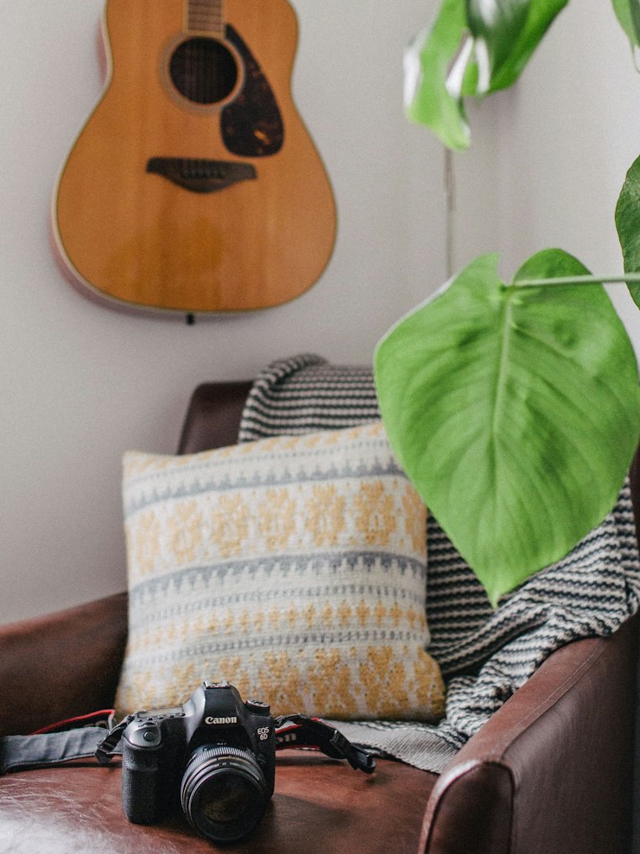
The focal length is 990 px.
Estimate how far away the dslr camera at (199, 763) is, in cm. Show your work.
Edge pixels: (218, 683), (218, 843)
Actual size ≈ 14.3 cm
Apparent size = 843 − 683 = 160 px
Depth = focal length × actual size / apparent size = 990 × 14.3 / 160 = 88.5 cm
